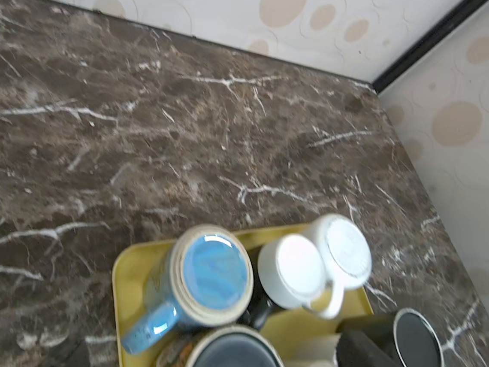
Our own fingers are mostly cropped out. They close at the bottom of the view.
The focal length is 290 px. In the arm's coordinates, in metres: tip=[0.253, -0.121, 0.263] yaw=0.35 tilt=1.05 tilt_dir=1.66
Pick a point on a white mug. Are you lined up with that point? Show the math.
White mug: pixel (338, 239)
Going straight down, the gripper lands at: (108, 365)
Gap right in the image ~ 0.256 m
Gap up in the image ~ 0.131 m
Image right, in the arm's axes = (cos(yaw), sin(yaw)) = (cos(0.35), sin(0.35)) = (0.939, 0.343)
Image up, in the arm's axes = (-sin(yaw), cos(yaw)) = (-0.343, 0.939)
Move = gap right * image right + gap up * image up = 0.256 * (0.939, 0.343) + 0.131 * (-0.343, 0.939) = (0.195, 0.211) m
Goal = tip + move = (0.253, -0.121) + (0.195, 0.211) = (0.448, 0.090) m
Length of the move = sqrt(0.195**2 + 0.211**2) = 0.287 m
Lined up (within 0.02 m)? 0.287 >= 0.02, so no
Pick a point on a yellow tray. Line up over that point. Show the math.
Yellow tray: pixel (290, 327)
Going straight down, the gripper lands at: (108, 365)
Gap right in the image ~ 0.232 m
Gap up in the image ~ 0.041 m
Image right, in the arm's axes = (cos(yaw), sin(yaw)) = (cos(0.35), sin(0.35)) = (0.939, 0.343)
Image up, in the arm's axes = (-sin(yaw), cos(yaw)) = (-0.343, 0.939)
Move = gap right * image right + gap up * image up = 0.232 * (0.939, 0.343) + 0.041 * (-0.343, 0.939) = (0.204, 0.118) m
Goal = tip + move = (0.253, -0.121) + (0.204, 0.118) = (0.457, -0.003) m
Length of the move = sqrt(0.204**2 + 0.118**2) = 0.236 m
Lined up already (within 0.02 m)? 0.236 >= 0.02, so no
